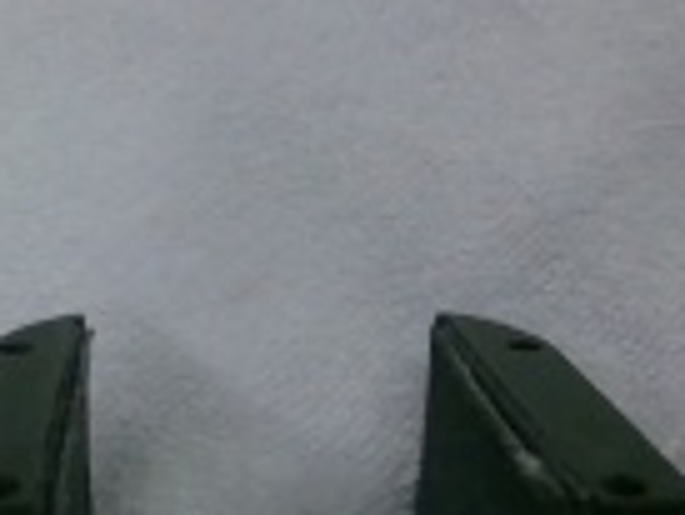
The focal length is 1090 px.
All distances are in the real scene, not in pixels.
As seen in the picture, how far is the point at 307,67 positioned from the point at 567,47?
0.106 feet

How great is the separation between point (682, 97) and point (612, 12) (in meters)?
0.017

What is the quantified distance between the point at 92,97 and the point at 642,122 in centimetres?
7.2

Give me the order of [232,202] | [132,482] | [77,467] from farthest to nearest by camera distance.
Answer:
[232,202]
[132,482]
[77,467]

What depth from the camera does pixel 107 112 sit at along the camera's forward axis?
150 millimetres

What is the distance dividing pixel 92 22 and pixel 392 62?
0.047m

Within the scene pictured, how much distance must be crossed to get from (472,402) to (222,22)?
0.085 metres

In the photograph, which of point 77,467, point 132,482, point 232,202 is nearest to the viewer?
point 77,467

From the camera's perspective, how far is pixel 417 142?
136 mm

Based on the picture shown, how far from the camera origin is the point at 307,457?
0.107 m

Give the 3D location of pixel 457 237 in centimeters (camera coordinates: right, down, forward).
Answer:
(1.2, -0.2, 12.7)

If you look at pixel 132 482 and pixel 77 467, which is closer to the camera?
pixel 77 467

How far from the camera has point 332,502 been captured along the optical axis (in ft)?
0.341

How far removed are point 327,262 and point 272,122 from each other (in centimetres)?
2.5

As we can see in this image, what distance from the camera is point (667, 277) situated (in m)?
0.124

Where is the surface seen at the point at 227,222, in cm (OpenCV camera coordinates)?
(-1.4, -0.4, 13.2)

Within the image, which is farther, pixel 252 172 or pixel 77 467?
pixel 252 172

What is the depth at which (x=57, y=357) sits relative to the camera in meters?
0.090

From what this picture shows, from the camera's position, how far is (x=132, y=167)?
0.466 feet

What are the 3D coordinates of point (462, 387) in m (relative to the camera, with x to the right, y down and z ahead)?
(0.009, 0.011, 0.091)

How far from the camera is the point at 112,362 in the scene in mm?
119

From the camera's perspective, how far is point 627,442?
0.080 meters
